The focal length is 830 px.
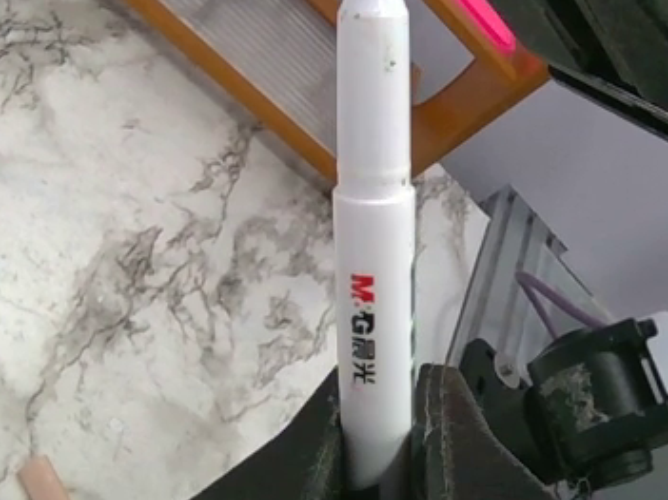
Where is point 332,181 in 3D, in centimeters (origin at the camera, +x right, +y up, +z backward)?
(0.1, 4.7, -58.5)

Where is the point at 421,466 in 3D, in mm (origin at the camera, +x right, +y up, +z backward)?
(11, -26, -97)

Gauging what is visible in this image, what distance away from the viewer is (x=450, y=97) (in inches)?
21.73

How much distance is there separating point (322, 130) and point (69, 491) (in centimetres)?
32.9

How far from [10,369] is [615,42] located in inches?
12.33

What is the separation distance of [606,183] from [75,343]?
0.52m

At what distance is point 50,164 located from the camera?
1.415 feet

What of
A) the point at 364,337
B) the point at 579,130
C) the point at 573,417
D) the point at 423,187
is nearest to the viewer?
the point at 364,337

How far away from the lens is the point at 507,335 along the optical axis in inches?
25.62

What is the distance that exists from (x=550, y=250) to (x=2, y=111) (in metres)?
0.52

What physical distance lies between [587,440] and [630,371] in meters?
0.05

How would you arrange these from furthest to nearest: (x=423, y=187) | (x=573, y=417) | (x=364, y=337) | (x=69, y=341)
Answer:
(x=423, y=187)
(x=573, y=417)
(x=69, y=341)
(x=364, y=337)

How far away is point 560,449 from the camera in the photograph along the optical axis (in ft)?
1.54

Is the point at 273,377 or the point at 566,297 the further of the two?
the point at 566,297

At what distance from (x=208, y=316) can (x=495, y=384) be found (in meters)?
0.24

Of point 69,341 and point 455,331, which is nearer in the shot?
point 69,341

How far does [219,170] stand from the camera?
51.6 cm

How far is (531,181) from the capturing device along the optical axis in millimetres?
764

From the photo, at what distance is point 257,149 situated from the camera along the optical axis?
551 mm

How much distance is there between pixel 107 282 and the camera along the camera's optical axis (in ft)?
1.38

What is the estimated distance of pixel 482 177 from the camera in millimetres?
762

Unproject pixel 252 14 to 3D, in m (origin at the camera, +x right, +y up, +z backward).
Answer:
(-0.056, 0.167, -0.602)

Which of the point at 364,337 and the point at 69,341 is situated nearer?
the point at 364,337
